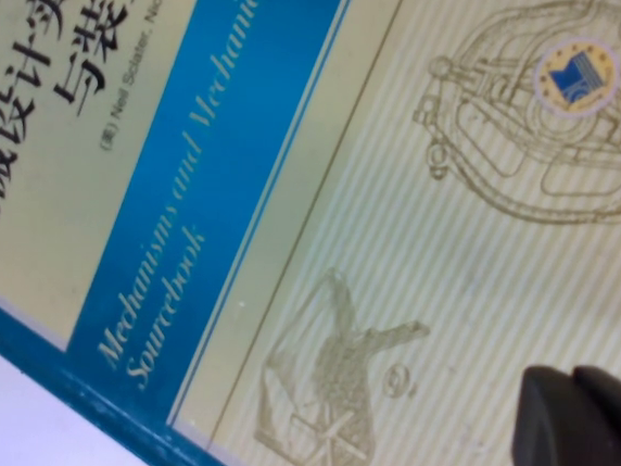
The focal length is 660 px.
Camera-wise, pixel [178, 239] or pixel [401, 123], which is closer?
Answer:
Pixel [401, 123].
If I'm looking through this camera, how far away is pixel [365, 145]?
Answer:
0.170 m.
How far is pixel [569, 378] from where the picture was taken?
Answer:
0.110 m.
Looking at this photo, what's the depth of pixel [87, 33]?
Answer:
0.206 m.
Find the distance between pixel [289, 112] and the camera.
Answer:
0.178 m.
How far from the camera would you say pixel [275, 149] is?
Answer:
0.180 m.
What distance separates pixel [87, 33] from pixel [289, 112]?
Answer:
0.075 m.
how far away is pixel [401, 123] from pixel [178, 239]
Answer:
0.073 m.
